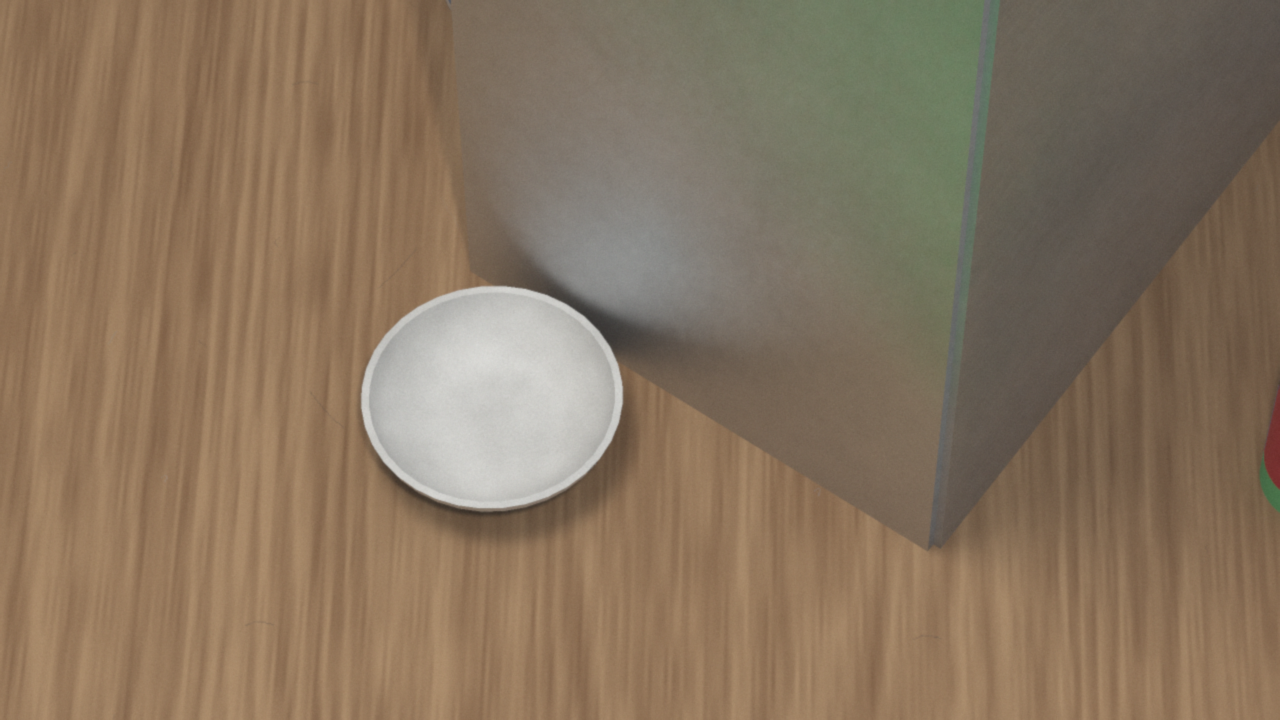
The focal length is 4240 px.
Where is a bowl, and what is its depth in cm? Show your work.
Position in the image: (492, 398)
Opposite edges: (362, 398), (621, 398)
Apparent size = 621 - 362 = 259 px
Actual size: about 10.3 cm
Depth = focal length * actual size / apparent size = 4240 * 10.3 / 259 = 168.6 cm
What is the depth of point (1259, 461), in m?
1.70
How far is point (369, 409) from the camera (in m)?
1.68
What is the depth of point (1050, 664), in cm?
165.0
